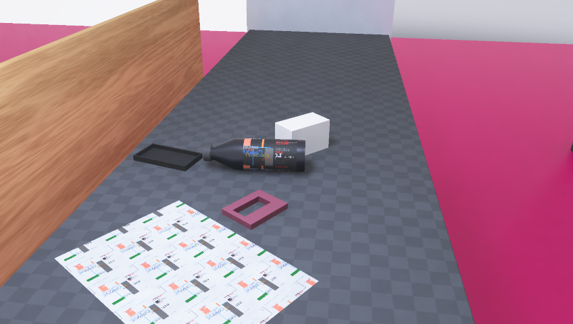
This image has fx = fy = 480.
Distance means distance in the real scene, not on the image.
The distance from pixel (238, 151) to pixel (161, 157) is 17.4 centimetres.
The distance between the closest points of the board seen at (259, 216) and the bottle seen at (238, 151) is 6.7 centimetres.
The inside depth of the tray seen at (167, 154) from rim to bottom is 0.8 centimetres.
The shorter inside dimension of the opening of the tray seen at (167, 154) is 5.7 centimetres.
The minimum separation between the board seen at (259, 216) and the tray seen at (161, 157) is 16.0 centimetres.
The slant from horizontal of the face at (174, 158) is 0 deg.
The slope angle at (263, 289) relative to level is 0 deg.
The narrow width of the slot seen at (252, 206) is 2.8 centimetres.
